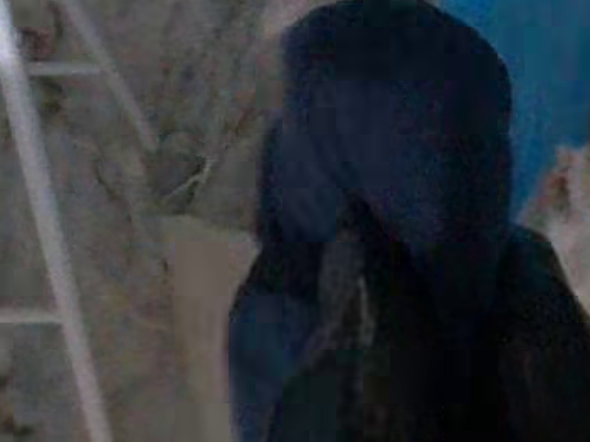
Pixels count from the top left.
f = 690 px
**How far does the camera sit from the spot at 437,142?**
6.6 centimetres

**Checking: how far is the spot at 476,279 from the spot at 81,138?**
89.9 centimetres

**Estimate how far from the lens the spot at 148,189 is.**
86.2 centimetres

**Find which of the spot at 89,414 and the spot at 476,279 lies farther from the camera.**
The spot at 89,414

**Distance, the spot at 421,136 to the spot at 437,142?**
0.2 centimetres

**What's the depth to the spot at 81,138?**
90.8 centimetres

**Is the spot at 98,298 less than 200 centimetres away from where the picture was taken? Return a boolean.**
True

